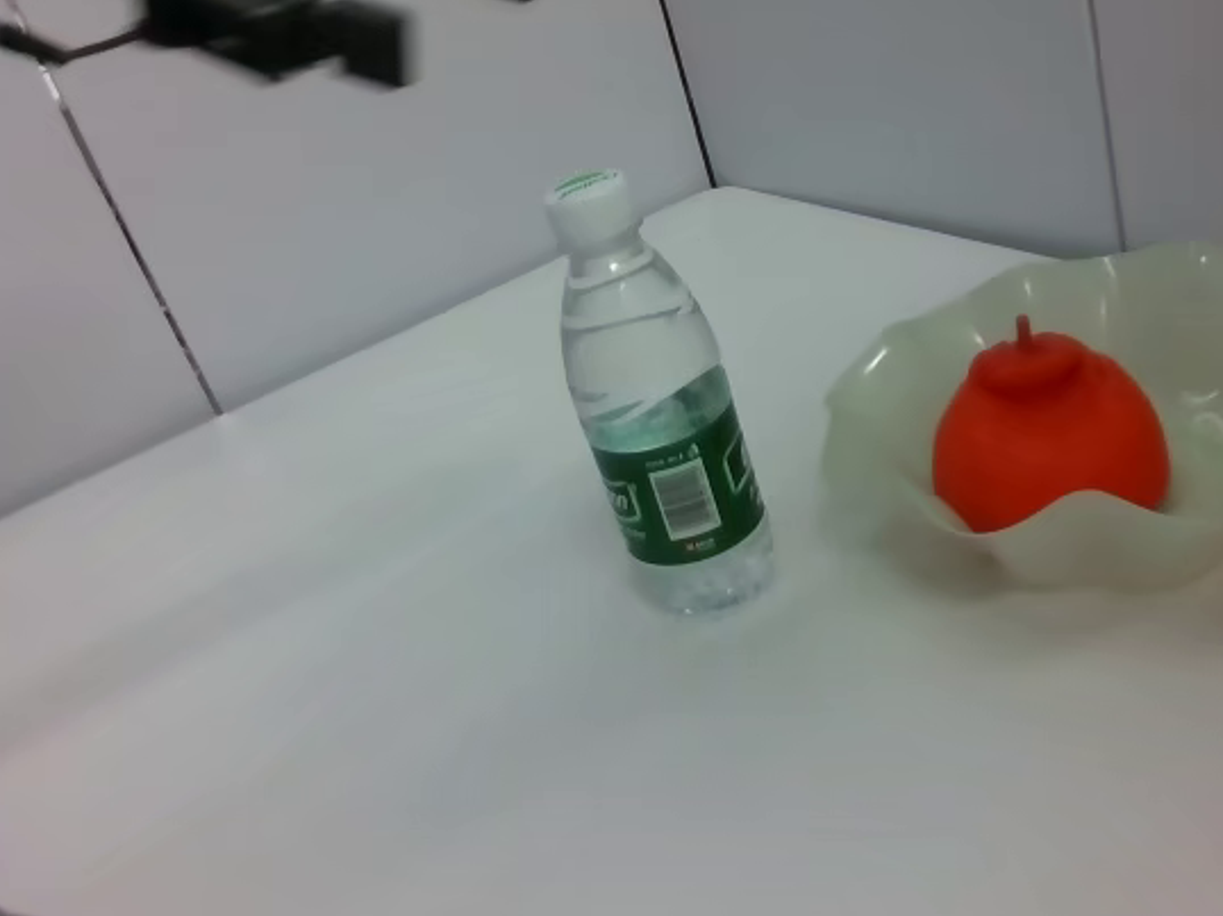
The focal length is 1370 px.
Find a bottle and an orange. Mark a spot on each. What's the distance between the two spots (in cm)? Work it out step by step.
Bottle: at (664, 437), depth ≈ 51.4 cm
Orange: at (1053, 442), depth ≈ 51.0 cm
Difference in the image plane ≈ 14.4 cm
Depth difference = 51.4 - 51.0 = 0.4 cm
Distance = √(difference in the image plane² + depth difference²) = √(14.4² + 0.4²) = 14.4 cm
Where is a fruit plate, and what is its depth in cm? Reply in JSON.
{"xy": [1208, 296], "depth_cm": 58.2}
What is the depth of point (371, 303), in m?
0.957
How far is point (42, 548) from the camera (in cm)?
80.6
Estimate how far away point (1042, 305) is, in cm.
61.1
